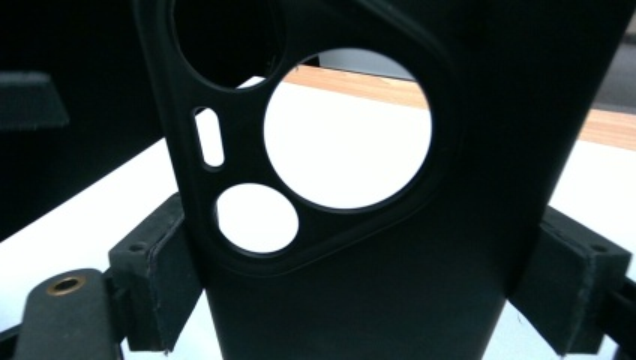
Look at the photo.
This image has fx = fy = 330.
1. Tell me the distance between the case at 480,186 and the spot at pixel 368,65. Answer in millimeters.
approx 1679 mm
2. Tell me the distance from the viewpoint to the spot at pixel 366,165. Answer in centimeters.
It's about 34.9 cm away.
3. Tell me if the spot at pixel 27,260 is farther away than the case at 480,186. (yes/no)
yes
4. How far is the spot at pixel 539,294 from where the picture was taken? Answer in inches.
The depth is 2.9 in.
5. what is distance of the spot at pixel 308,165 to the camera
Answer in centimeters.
Approximately 36.7 cm.
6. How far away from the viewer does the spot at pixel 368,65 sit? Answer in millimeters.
It's roughly 1624 mm from the lens.
